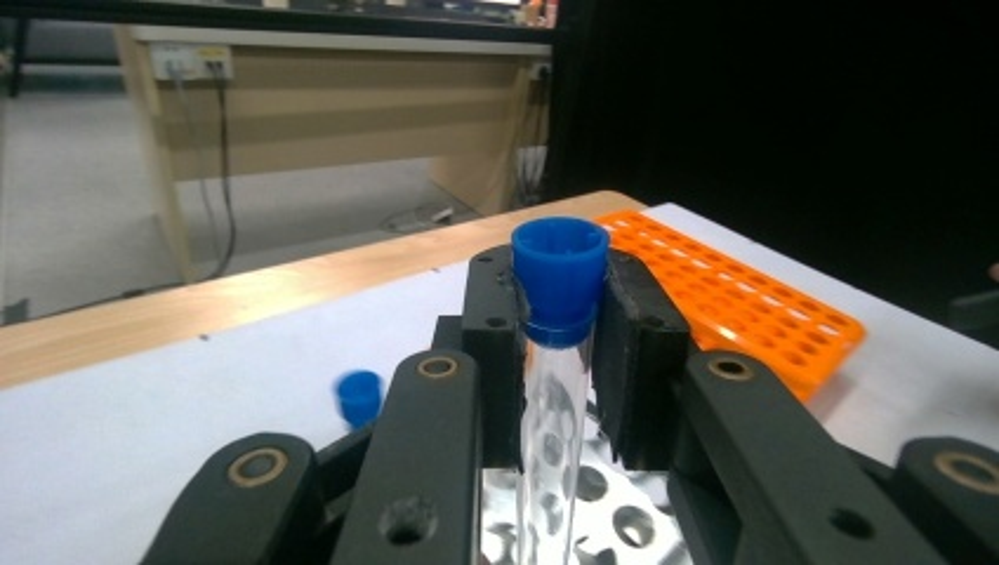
[request] Please compute the straight-line distance between the orange rack at pixel 750,316 and the blue cap at pixel 566,241. (Unit: centimetres)
[reply] 34.1 centimetres
[request] What does the blue cap at pixel 566,241 measure across in centimetres?
[reply] 1.6 centimetres
[request] Estimate the distance between the camera and the orange rack. (Unit: centimetres)
[reply] 39.8 centimetres
[request] what is distance of the blue cap at pixel 566,241 to the camera
(Unit: centimetres)
[reply] 11.2 centimetres
